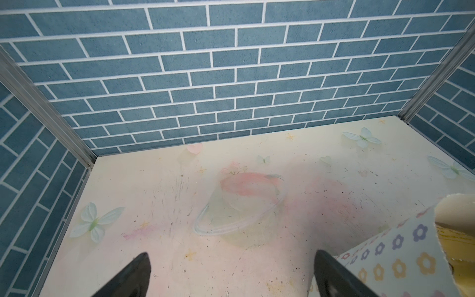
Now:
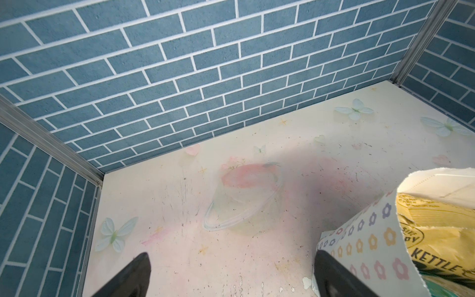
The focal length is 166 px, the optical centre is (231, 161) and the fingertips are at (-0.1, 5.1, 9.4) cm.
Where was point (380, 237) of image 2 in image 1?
[410, 264]
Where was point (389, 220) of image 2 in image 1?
[425, 244]
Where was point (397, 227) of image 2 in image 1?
[437, 252]
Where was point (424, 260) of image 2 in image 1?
out of view
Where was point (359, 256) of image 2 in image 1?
[378, 284]
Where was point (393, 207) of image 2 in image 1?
[431, 228]
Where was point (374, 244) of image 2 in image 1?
[401, 271]
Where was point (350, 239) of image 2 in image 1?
[365, 264]
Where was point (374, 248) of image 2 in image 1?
[401, 276]
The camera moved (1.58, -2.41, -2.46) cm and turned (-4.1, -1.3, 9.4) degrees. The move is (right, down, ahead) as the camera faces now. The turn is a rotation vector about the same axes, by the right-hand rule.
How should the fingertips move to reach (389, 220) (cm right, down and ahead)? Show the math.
Same point in image 1: (425, 244)
Lens distortion: small
Without the rotation = (425, 244) rotated by (4.1, 1.3, -9.4) degrees = (439, 199)
Parallax in x = 439 − 389 = 50 px
Pixels from centre = 439 − 231 = 208 px
Depth = (focal length × move right − pixels from centre × move ahead) ÷ parallax = (166 × 1.58 − 208 × (-2.46)) ÷ 50 = (262.28 − (-511.68)) ÷ 50 = 773.96 ÷ 50 = 15.5 cm
Right of the camera ≈ 14.9 cm
Down from the camera ≈ 5.1 cm
Offset = (right, down, depth) − fingertips = (14.9, 5.1, 15.5) − (-0.1, 5.1, 9.4) = (15.0, 0.0, 6.1) cm
Would the fingertips close on that exact spot? no
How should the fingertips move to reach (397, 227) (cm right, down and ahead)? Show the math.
Same point in image 1: (437, 252)
Lens distortion: small
Without the rotation = (437, 252) rotated by (4.1, 1.3, -9.4) degrees = (452, 205)
Parallax in x = 452 − 397 = 55 px
Pixels from centre = 452 − 231 = 221 px
Depth = (focal length × move right − pixels from centre × move ahead) ÷ parallax = (166 × 1.58 − 221 × (-2.46)) ÷ 55 = (262.28 − (-543.66)) ÷ 55 = 805.94 ÷ 55 = 14.7 cm
Right of the camera ≈ 14.8 cm
Down from the camera ≈ 5.4 cm
Offset = (right, down, depth) − fingertips = (14.8, 5.4, 14.7) − (-0.1, 5.1, 9.4) = (14.9, 0.3, 5.3) cm
Would the fingertips close on that exact spot? no
